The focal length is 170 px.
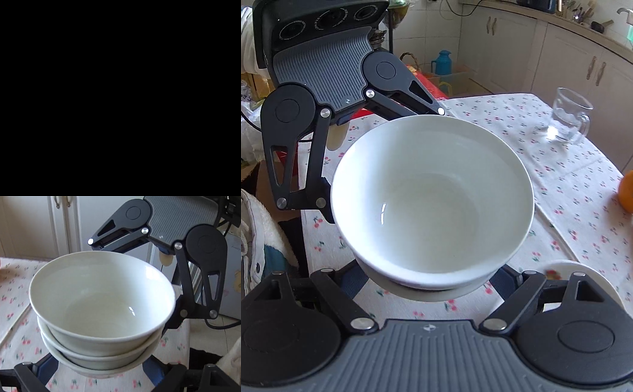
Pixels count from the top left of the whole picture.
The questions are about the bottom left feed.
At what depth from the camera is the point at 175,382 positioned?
7.5 centimetres

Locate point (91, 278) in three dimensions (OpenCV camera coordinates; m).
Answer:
(-0.028, -0.015, 0.161)

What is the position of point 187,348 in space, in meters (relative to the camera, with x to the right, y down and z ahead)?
(0.110, 0.084, 0.250)

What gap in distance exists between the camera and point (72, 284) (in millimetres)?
153

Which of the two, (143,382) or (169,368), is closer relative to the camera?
(169,368)

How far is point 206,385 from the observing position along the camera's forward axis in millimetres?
70

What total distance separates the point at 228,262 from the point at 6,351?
3.396ft

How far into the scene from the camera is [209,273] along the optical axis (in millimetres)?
132

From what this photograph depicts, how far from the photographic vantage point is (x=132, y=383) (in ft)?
0.67

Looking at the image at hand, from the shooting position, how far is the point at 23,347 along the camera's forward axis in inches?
8.93

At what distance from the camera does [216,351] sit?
0.86 m

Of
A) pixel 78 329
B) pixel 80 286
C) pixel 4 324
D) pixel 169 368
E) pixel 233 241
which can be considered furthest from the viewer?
pixel 233 241

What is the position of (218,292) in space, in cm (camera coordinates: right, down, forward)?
(8.3, -0.4, 12.8)

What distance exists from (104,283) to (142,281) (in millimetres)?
37

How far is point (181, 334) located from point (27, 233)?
114.1cm

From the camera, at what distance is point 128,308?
6.31 inches

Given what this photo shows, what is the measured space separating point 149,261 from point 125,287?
851 mm

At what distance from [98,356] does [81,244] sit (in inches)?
38.96

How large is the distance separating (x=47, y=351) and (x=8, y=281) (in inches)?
9.50

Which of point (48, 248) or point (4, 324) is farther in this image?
point (48, 248)

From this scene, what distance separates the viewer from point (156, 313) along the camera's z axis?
13.5 centimetres

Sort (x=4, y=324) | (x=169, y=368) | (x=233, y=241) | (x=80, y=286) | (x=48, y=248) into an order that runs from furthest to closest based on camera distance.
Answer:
(x=48, y=248) > (x=233, y=241) > (x=4, y=324) > (x=80, y=286) > (x=169, y=368)
